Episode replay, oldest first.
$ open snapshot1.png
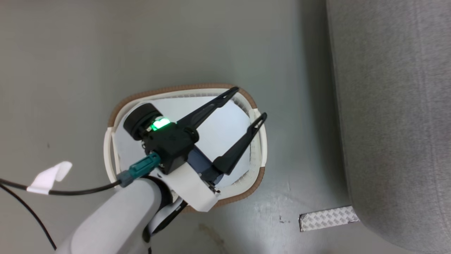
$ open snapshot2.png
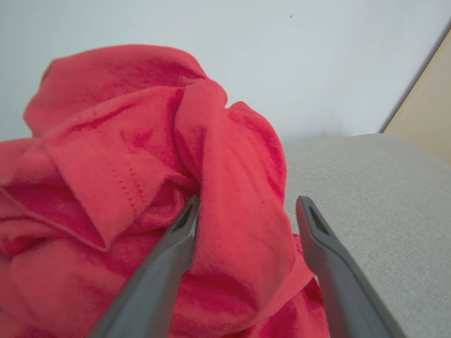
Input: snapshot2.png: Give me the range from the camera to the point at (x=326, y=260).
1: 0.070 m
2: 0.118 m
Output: 1
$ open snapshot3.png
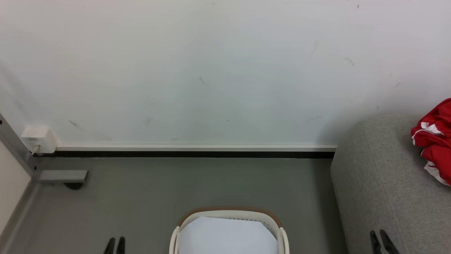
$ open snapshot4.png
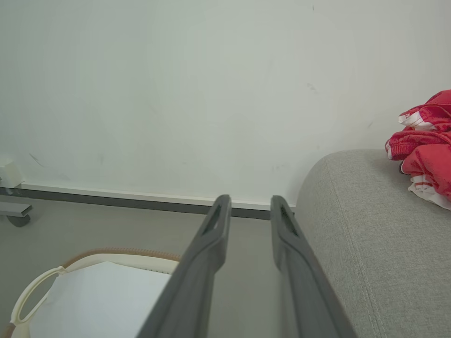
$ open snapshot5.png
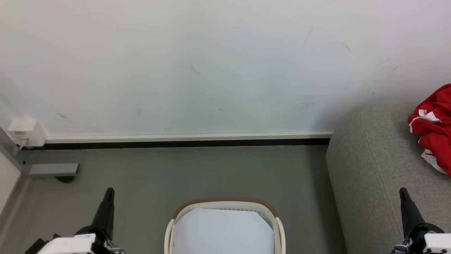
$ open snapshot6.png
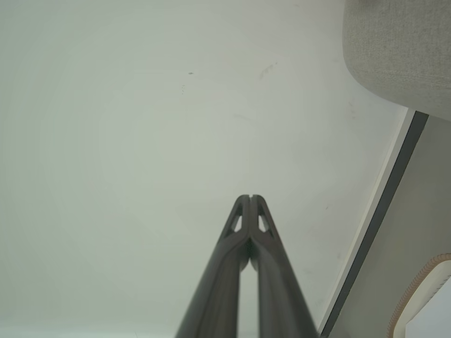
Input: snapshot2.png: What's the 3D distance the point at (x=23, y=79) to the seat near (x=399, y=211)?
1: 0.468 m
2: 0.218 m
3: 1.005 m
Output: 1
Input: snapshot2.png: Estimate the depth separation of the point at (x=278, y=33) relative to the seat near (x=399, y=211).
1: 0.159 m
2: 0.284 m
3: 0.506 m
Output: 1
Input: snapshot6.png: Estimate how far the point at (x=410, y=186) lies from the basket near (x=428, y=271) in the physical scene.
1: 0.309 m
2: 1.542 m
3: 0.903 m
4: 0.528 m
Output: 1
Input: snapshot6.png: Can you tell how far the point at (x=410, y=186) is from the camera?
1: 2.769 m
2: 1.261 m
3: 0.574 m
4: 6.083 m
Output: 3
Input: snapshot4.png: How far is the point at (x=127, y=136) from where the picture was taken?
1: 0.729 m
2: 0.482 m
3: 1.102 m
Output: 1
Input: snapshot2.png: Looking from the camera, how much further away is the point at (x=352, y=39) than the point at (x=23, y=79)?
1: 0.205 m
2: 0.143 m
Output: 1
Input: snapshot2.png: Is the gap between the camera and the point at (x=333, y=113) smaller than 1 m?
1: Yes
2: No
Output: 1
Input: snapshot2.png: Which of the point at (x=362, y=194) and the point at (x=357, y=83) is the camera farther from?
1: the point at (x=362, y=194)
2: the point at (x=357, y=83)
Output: 2
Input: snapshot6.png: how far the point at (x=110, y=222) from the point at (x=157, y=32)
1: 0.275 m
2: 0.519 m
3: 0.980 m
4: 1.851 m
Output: 2
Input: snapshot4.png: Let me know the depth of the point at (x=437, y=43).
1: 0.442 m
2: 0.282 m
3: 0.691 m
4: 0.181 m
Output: 1
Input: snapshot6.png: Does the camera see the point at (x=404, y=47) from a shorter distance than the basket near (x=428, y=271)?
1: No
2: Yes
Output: 2
